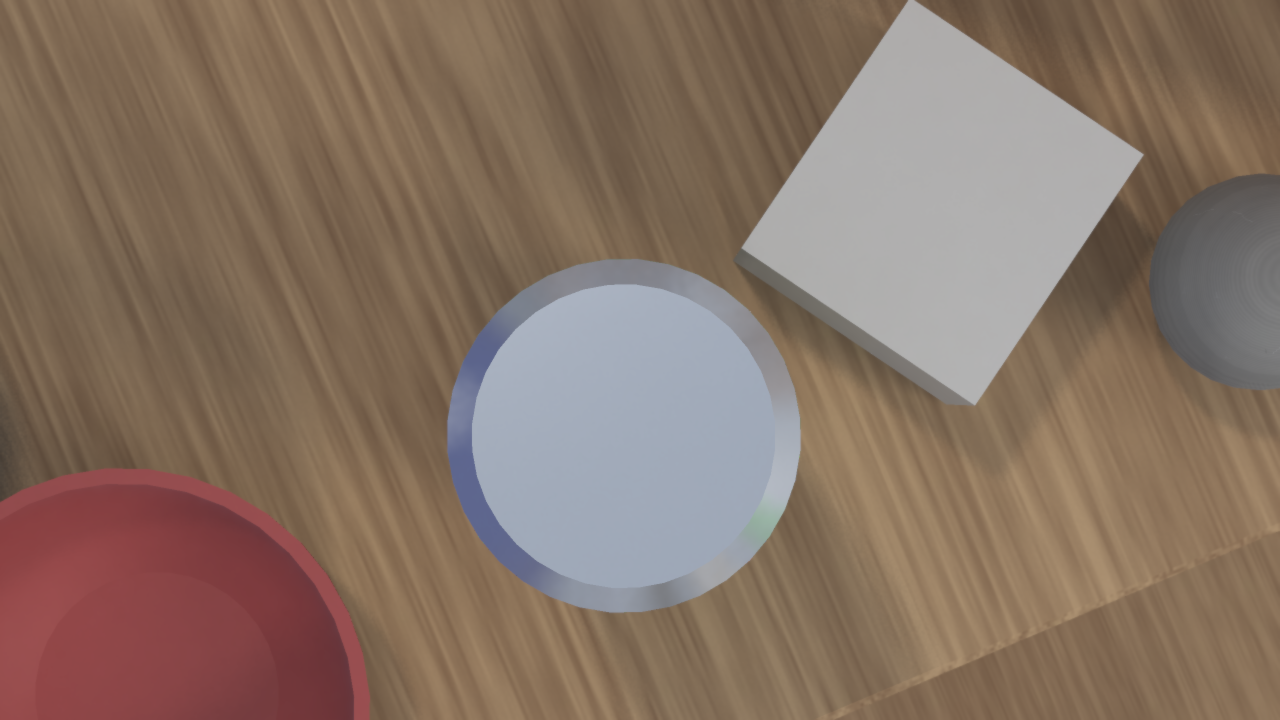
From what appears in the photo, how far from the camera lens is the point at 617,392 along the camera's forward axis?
332 millimetres

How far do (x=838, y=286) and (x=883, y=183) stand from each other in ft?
0.070

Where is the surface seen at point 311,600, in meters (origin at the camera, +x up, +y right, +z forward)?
(-0.048, -0.065, 0.447)

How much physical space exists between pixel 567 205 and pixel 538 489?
0.144 m

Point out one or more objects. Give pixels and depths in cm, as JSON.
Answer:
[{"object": "block", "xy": [938, 207], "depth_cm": 42.7}]

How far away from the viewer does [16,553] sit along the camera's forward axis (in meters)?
0.448

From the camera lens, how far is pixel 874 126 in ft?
1.401

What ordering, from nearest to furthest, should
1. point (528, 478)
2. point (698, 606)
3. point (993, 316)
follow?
point (528, 478)
point (993, 316)
point (698, 606)

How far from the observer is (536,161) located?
467mm

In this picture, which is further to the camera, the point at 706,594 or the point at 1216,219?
the point at 706,594

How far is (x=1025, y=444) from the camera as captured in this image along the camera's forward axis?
0.466 metres

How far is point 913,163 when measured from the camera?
0.427 metres

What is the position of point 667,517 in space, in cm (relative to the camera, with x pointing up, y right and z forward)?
(-2.3, 0.4, 33.2)

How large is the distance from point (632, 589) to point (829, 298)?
11.1 centimetres

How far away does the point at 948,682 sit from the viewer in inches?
44.23

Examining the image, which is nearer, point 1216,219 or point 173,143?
point 1216,219

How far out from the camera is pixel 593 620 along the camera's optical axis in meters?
0.465

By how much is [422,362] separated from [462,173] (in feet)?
0.132
